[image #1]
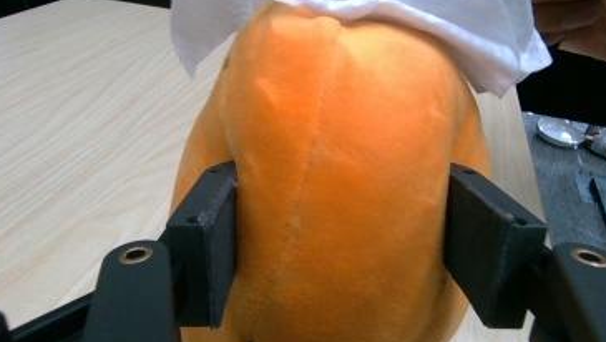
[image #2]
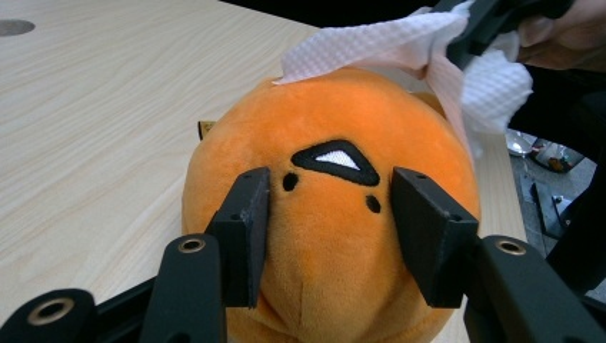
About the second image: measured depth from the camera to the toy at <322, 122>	10.1 centimeters
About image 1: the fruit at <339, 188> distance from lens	7.4 centimeters
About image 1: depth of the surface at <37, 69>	34.4 centimeters
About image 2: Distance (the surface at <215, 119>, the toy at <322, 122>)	17.7 centimeters
